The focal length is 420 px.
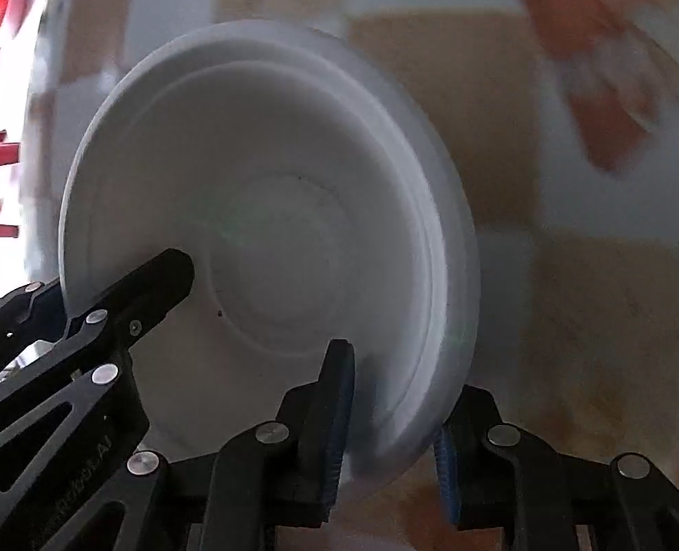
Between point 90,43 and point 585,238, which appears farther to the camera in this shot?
point 90,43

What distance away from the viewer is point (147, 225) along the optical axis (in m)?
0.130

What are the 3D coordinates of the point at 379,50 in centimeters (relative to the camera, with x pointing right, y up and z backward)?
(1.1, 7.2, -12.4)

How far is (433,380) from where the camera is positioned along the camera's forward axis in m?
0.083

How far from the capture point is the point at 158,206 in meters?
0.128

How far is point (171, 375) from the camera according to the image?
13.6 cm

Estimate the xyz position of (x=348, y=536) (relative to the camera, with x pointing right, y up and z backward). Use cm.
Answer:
(0.1, -10.9, -15.5)

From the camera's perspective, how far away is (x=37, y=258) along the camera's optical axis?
20.6cm

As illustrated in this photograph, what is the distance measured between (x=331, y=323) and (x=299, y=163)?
0.050 meters

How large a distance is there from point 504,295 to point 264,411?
3.36 inches

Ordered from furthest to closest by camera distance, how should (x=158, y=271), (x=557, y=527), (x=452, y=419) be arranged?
(x=158, y=271) > (x=452, y=419) > (x=557, y=527)

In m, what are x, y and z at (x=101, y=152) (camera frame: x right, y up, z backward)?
(-0.072, 0.035, -0.110)

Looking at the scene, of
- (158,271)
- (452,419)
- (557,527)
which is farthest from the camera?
(158,271)

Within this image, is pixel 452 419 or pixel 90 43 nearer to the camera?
pixel 452 419

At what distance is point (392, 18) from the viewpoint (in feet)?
0.396

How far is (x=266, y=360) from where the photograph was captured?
0.141m

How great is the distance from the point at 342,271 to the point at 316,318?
1.8 cm

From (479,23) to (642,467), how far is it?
0.128 metres

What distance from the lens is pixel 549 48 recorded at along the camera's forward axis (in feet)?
0.347

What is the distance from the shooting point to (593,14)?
9.8 centimetres

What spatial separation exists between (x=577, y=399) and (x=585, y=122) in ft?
0.291

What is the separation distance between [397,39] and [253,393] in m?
0.125
